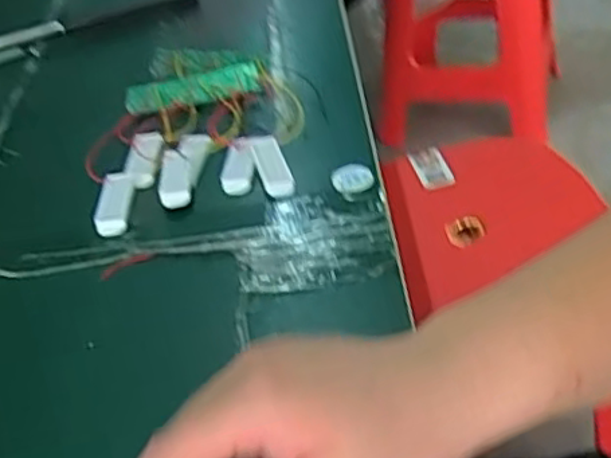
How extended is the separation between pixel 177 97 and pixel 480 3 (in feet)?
4.819

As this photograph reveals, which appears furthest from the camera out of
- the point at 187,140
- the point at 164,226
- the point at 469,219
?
the point at 469,219

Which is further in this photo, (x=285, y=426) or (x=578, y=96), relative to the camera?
(x=578, y=96)

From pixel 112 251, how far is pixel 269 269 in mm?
110

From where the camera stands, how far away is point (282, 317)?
18.41 inches

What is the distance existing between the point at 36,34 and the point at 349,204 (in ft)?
1.293

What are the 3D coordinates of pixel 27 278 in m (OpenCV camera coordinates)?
(-0.177, 0.032, 0.526)

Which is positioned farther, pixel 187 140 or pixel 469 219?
pixel 469 219

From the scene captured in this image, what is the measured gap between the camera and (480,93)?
1.779m

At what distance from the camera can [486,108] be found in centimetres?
176.6

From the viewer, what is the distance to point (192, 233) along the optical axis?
53.1cm

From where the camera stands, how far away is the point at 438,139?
1.725 meters

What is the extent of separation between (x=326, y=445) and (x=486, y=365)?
0.073 metres

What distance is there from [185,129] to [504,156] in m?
0.499

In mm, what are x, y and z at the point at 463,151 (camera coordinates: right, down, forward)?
(197, -96, 990)

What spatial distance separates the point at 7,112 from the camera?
2.279 ft

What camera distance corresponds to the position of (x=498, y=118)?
1773 mm

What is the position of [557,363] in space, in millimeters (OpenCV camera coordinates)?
(101, 54, 314)

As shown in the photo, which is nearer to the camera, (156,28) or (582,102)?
(156,28)

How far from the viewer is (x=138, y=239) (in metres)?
0.534

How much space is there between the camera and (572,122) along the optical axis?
70.85 inches

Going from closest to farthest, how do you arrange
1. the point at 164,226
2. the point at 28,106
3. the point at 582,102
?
the point at 164,226 < the point at 28,106 < the point at 582,102

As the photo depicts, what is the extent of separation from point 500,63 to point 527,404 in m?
1.553
